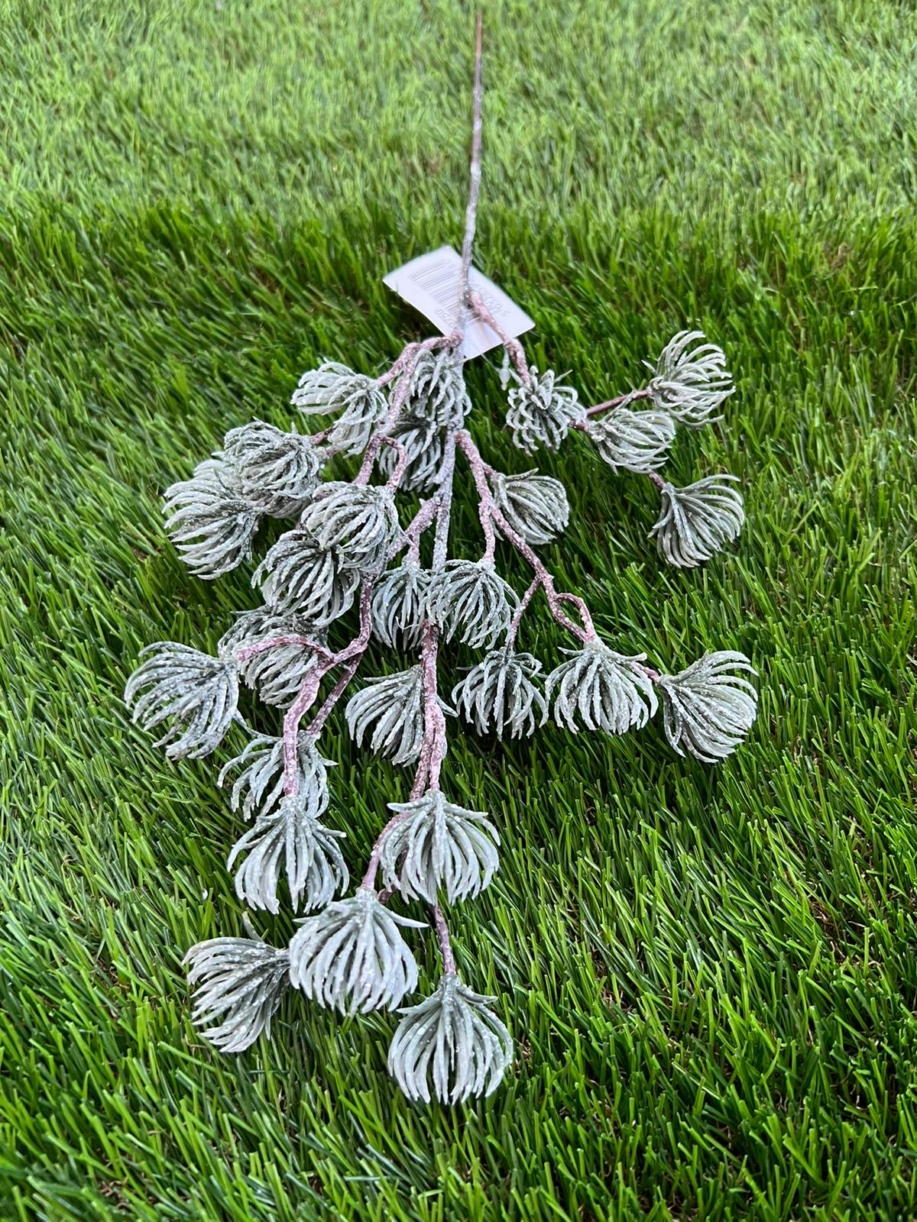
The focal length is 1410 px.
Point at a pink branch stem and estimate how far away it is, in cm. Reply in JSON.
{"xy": [525, 547], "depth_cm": 69.3}
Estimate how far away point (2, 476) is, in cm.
79.8
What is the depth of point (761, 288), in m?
0.867
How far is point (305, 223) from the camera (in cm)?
91.3
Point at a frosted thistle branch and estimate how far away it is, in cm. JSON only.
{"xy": [403, 706], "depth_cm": 64.5}
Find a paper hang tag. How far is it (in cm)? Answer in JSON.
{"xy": [443, 299], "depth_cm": 84.8}
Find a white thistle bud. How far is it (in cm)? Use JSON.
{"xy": [354, 956], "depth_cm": 56.2}
